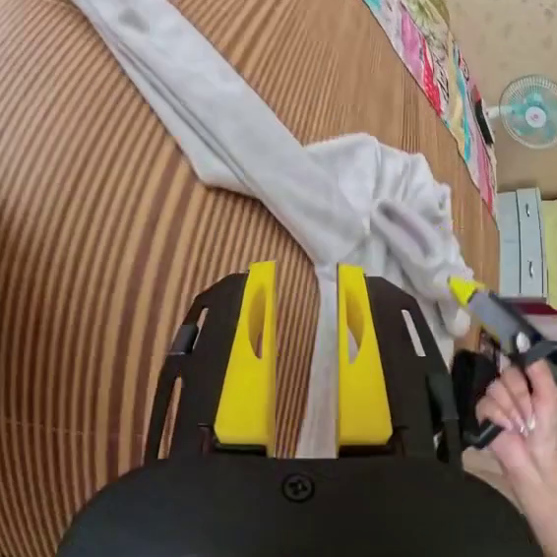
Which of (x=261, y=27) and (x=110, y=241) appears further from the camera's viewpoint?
(x=261, y=27)

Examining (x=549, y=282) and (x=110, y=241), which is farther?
(x=549, y=282)

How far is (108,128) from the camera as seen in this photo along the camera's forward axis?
169mm

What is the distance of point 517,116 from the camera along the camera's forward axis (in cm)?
86.5

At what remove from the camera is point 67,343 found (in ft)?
0.520

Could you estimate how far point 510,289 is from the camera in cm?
162.6

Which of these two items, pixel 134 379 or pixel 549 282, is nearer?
pixel 134 379

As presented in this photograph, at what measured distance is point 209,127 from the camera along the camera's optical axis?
20.4 cm

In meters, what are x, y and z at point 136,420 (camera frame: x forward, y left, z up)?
(0.187, 0.113, -0.110)

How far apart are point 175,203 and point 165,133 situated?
59mm

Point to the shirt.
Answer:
[229, 124]

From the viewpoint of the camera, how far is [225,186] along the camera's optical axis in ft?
0.742

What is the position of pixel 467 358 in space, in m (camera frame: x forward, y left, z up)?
(0.629, -0.513, -0.225)

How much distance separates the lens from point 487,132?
1.008 meters

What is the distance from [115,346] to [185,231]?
103 mm

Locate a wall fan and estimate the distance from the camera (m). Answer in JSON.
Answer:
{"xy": [534, 110], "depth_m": 0.775}

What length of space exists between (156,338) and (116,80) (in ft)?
0.673

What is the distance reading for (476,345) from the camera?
2.490ft

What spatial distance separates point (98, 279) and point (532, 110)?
5.329 ft
